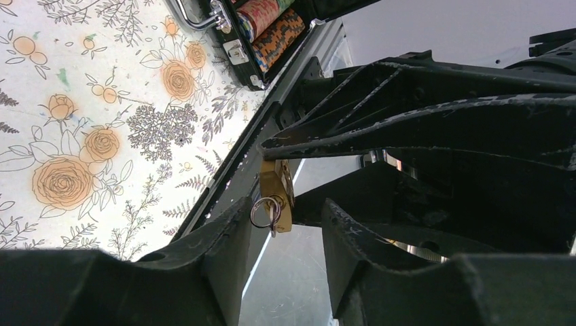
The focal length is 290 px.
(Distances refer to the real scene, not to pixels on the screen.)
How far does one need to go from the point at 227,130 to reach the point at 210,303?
12.36 inches

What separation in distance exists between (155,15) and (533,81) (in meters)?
0.311

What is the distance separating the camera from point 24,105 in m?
0.200

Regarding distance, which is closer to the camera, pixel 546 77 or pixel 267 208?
pixel 546 77

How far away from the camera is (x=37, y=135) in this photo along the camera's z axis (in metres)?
0.206

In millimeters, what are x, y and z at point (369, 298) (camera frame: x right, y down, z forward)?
(17, 29, 63)

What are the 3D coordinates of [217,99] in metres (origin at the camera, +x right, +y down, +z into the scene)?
(-0.089, -0.082, 0.359)

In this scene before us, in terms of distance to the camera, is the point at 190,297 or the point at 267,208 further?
the point at 267,208

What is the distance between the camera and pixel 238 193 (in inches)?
15.44

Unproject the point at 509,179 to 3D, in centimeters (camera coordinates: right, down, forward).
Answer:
(8.9, 0.5, 11.7)

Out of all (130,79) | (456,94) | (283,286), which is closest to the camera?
(456,94)

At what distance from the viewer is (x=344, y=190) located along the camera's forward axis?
167 millimetres

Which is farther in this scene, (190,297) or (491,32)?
(491,32)

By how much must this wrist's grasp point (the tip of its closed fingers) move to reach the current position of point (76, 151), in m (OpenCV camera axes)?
(-0.165, -0.030, 0.078)

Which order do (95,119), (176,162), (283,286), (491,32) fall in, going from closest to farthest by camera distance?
(95,119)
(176,162)
(283,286)
(491,32)

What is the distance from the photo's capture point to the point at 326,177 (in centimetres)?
64.0

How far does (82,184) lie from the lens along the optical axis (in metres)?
0.231

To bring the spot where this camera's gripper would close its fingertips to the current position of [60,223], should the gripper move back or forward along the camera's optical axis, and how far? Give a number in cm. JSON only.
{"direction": "forward", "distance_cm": 6.9}

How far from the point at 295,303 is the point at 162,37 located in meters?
0.467

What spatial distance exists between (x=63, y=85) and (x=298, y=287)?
46.2 centimetres

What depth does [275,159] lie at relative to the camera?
13.8cm

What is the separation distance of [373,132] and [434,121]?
0.022 metres

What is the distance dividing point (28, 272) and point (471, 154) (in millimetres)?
148

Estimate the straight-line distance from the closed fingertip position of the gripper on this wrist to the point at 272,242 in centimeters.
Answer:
32.6

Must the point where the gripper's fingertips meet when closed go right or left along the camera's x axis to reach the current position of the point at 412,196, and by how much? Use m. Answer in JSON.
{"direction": "right", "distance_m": 0.067}

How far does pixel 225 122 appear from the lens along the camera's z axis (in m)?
0.372

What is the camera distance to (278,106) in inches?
18.58
